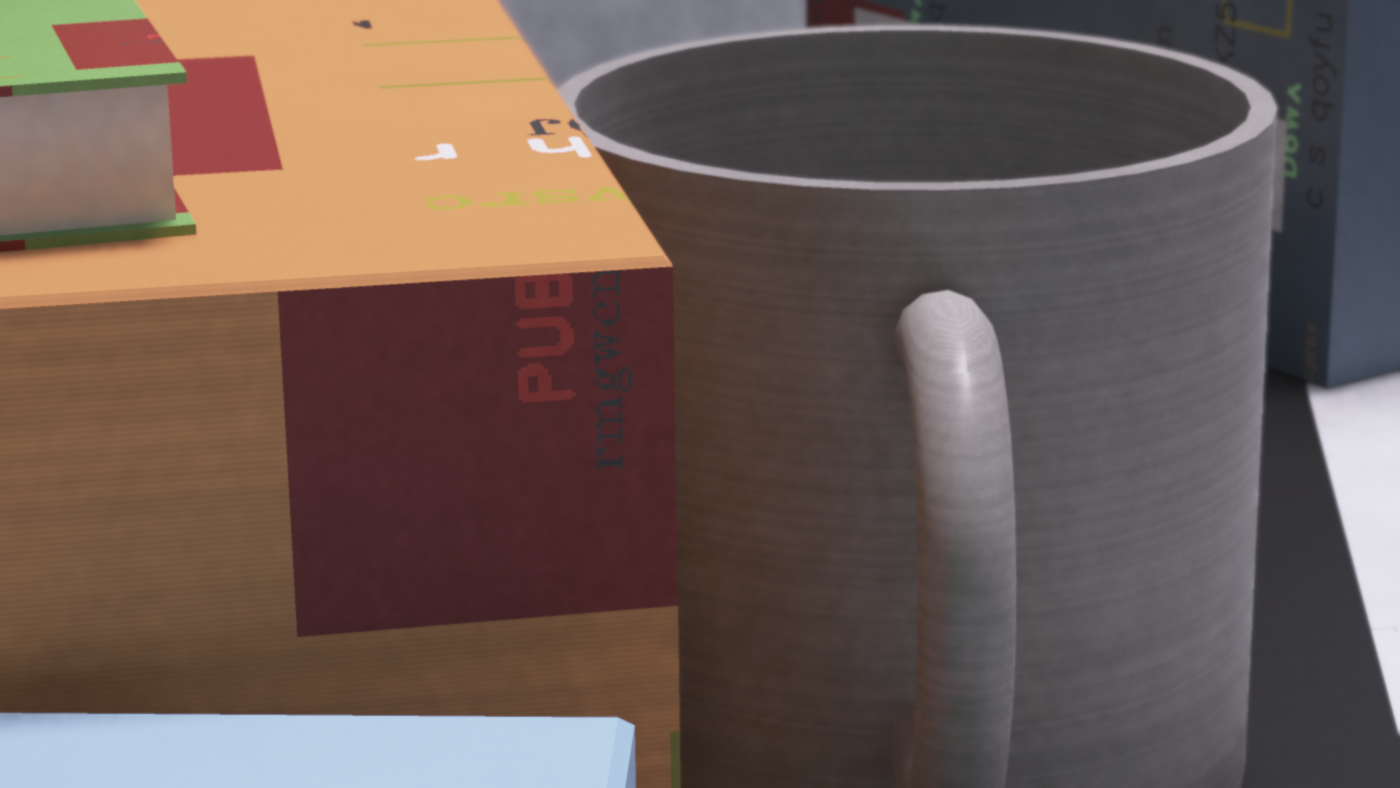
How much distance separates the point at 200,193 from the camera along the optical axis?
292 mm

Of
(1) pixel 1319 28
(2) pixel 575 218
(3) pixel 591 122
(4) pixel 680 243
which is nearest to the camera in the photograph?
(2) pixel 575 218

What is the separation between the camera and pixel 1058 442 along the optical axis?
338 mm

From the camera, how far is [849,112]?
1.340 ft

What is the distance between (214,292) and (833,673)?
0.353 ft

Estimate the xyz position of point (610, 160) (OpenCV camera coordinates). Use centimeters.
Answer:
(-1.0, -2.6, 34.5)

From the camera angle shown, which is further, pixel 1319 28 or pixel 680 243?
pixel 1319 28

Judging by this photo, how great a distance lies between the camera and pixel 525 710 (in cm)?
28.0

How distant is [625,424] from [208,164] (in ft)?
0.187

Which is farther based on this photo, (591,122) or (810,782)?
(591,122)

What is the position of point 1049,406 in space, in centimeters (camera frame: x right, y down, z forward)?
(3.8, 0.1, 33.7)

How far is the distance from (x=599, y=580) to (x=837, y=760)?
3.13 inches

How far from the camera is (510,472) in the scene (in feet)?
0.896

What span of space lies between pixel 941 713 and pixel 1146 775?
59 mm

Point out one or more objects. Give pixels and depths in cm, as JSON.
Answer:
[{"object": "mug", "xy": [933, 290], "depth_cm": 33.0}]

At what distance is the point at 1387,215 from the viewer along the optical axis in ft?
1.722

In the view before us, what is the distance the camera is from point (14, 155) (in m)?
0.273

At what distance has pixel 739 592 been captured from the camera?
13.67 inches
